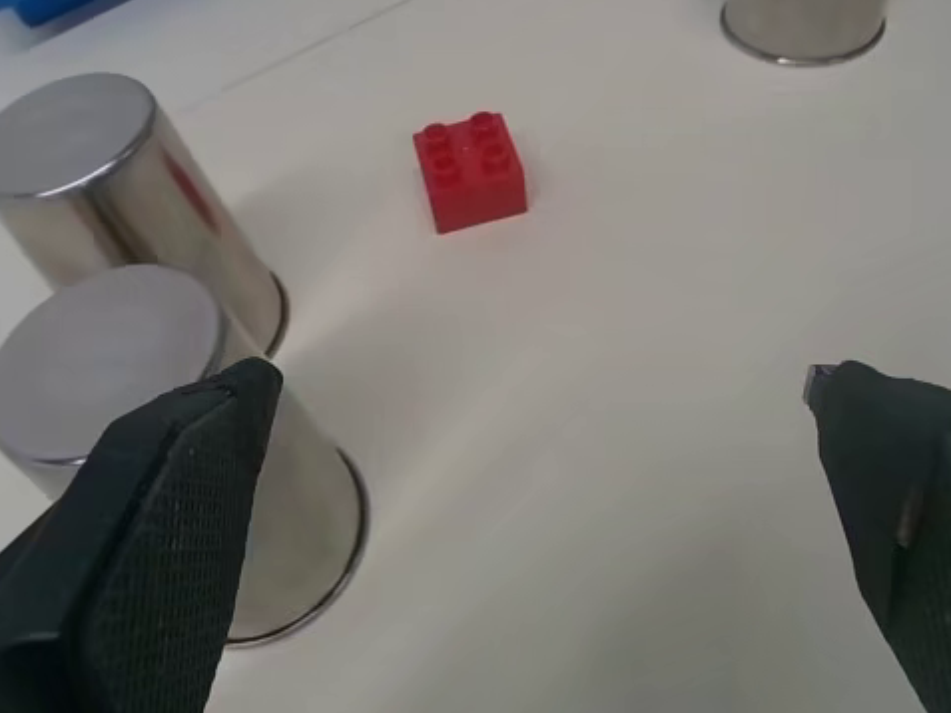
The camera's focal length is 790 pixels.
Quick check: width of the block @ column 469, row 174? -> 0.030 metres
i need the depth for the block @ column 469, row 174 -> 0.238 metres
